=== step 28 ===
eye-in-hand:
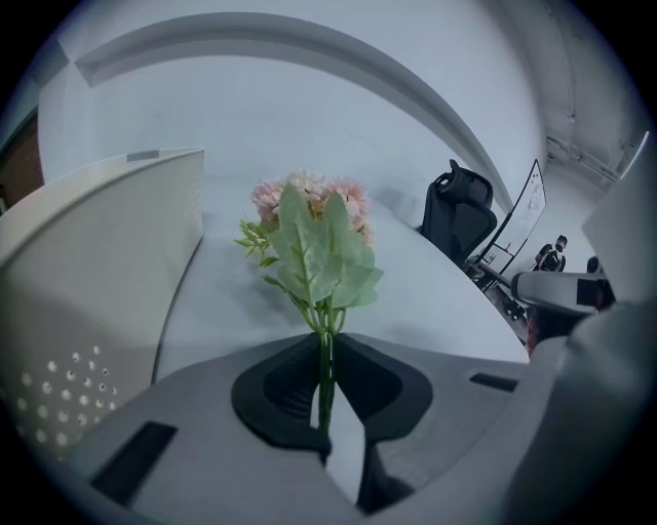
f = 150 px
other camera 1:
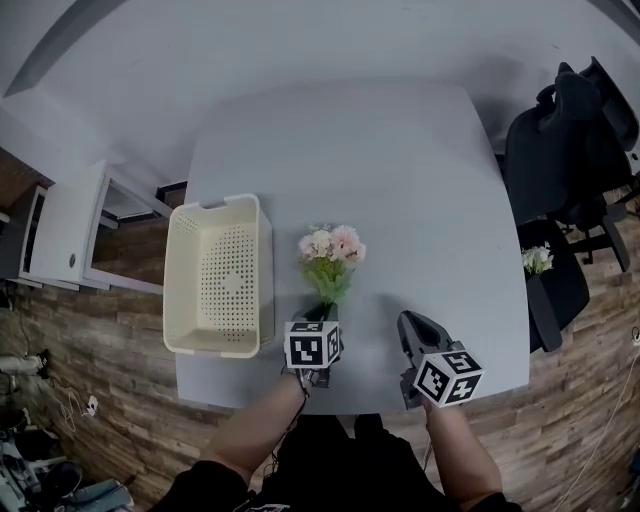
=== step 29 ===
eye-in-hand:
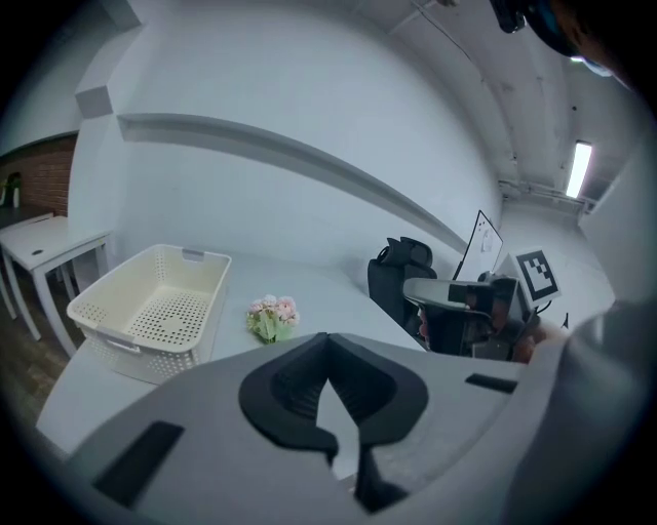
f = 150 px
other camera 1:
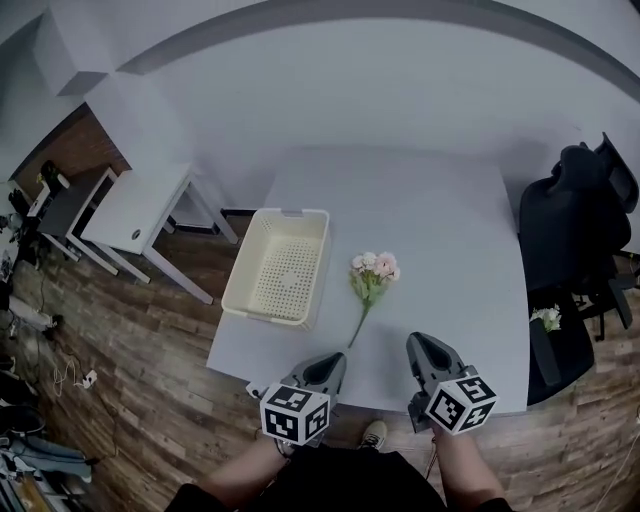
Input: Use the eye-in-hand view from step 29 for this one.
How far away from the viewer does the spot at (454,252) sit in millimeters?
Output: About 2198mm.
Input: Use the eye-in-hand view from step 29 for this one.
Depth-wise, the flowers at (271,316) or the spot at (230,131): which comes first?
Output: The flowers at (271,316).
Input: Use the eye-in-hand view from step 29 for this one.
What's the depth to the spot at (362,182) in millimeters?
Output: About 1142mm.
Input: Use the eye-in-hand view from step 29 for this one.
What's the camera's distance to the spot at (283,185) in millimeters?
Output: About 938mm.
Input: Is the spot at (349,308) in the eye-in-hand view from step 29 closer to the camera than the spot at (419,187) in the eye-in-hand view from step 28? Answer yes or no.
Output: Yes.
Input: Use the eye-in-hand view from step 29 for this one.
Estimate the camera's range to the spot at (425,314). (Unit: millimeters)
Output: About 174mm.
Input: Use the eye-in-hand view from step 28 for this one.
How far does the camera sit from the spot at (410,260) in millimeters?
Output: About 359mm.
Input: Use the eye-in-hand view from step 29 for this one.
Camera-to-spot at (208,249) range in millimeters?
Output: About 879mm.
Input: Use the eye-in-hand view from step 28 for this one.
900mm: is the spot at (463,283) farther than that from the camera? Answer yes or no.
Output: No.
